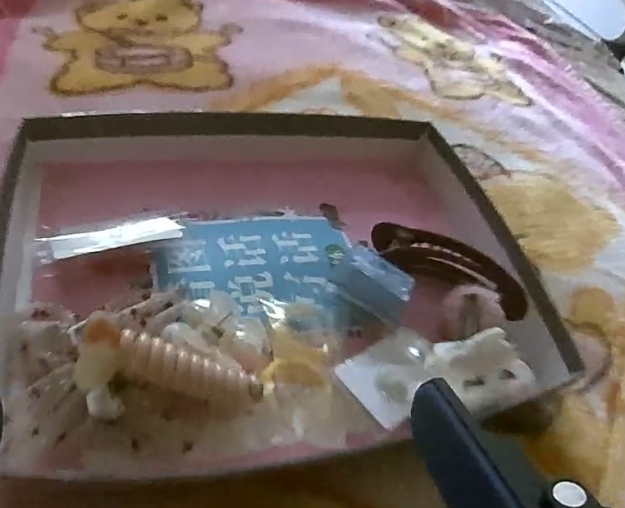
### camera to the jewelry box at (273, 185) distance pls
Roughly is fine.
The depth is 34 cm.

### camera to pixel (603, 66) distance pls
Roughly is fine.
The depth is 88 cm.

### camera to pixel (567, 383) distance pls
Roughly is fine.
The depth is 25 cm.

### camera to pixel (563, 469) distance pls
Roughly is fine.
The depth is 25 cm.

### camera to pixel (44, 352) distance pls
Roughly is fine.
The depth is 19 cm.

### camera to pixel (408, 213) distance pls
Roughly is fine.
The depth is 35 cm.

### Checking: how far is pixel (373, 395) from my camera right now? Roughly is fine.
Its depth is about 23 cm.

